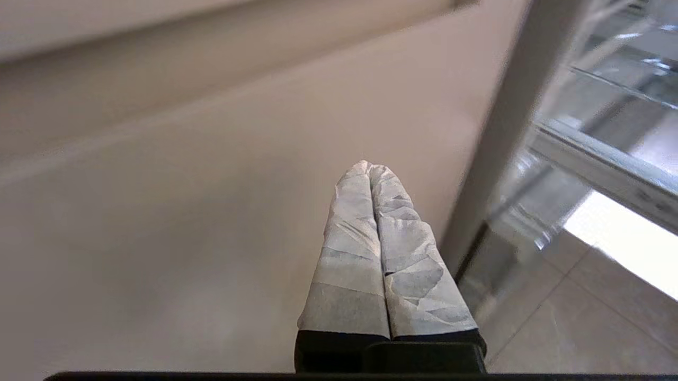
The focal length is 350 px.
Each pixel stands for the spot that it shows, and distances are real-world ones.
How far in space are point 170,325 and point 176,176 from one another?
115 millimetres

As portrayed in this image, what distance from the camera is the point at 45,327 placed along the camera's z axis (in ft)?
0.532

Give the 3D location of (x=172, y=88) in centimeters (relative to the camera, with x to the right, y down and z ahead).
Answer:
(-7.1, -4.5, 14.2)

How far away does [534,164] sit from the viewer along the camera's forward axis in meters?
0.475

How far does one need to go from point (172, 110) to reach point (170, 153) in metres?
0.020

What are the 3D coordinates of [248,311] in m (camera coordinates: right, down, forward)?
(-0.075, 0.091, 0.274)

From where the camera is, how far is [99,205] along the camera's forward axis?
146 mm

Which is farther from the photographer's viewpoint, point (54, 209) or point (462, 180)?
point (462, 180)

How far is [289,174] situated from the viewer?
0.212 metres

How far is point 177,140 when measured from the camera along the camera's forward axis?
15.3cm

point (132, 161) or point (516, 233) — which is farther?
point (516, 233)

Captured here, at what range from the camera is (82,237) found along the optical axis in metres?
0.149

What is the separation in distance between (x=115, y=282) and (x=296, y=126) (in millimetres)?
124

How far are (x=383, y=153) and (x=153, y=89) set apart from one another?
168 mm

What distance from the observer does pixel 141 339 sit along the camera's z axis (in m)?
0.212

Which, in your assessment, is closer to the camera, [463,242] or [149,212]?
[149,212]

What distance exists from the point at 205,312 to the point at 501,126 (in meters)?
0.317

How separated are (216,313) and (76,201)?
136 millimetres

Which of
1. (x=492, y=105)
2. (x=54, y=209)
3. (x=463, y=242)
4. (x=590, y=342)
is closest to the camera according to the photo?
(x=54, y=209)

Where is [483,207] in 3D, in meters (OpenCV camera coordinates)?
(0.171, 0.013, 0.420)

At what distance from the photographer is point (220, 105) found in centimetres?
15.6

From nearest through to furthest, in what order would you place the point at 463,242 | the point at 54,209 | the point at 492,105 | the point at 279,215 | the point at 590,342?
1. the point at 54,209
2. the point at 279,215
3. the point at 492,105
4. the point at 463,242
5. the point at 590,342

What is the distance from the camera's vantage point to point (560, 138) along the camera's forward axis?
1.645 feet
